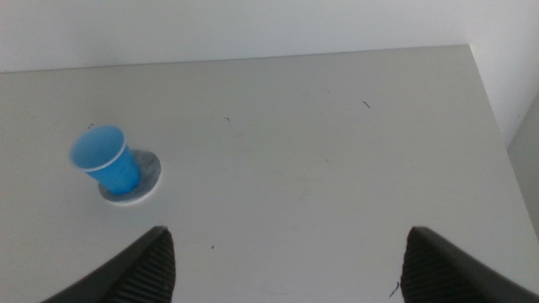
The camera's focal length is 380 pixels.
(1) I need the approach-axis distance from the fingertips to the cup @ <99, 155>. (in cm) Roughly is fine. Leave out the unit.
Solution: 33
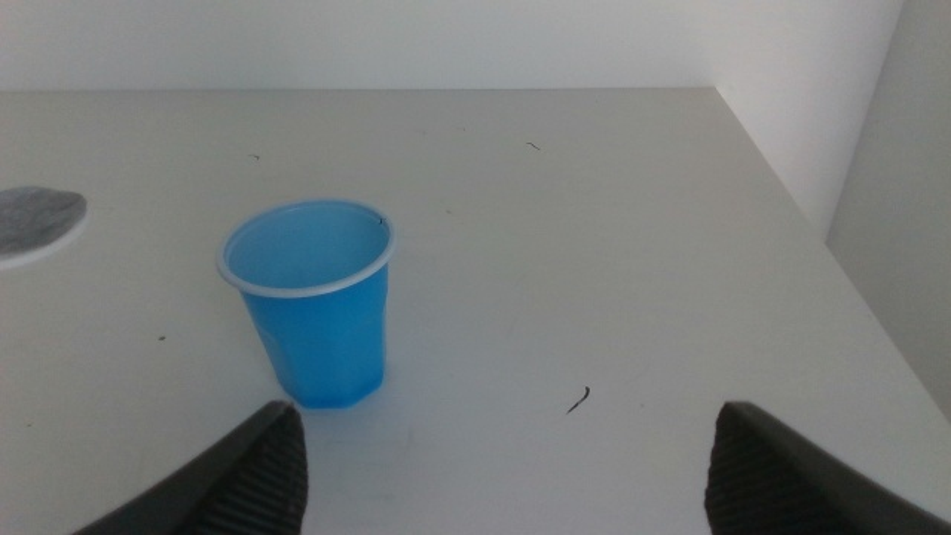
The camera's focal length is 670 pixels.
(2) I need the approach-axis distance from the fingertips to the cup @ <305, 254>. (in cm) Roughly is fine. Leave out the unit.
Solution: 20
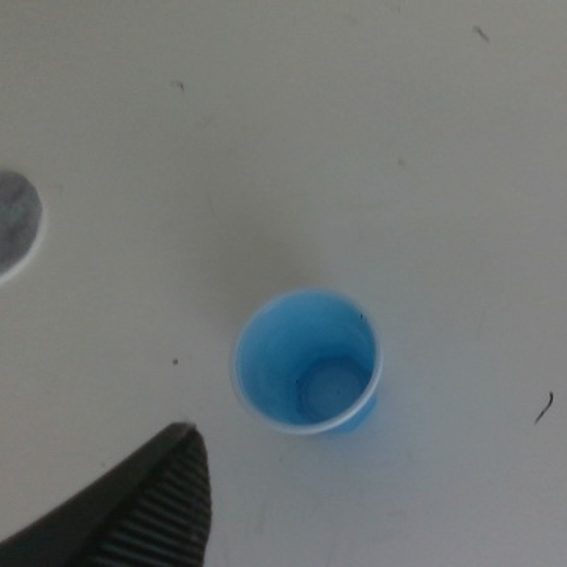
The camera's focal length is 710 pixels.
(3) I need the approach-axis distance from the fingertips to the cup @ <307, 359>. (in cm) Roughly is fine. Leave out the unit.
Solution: 27
